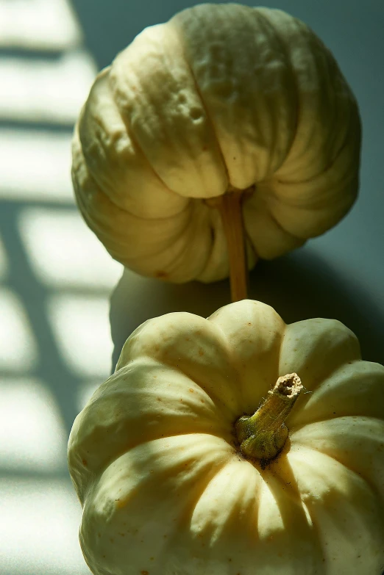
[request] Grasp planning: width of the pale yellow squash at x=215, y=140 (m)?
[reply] 0.089 m.
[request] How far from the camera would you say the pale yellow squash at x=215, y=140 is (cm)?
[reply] 37.6 cm.
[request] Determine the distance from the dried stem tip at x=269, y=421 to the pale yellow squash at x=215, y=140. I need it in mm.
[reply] 92 mm.
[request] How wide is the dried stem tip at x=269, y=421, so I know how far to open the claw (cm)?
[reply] 1.2 cm.
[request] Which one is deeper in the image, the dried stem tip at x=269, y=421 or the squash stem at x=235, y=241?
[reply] The squash stem.
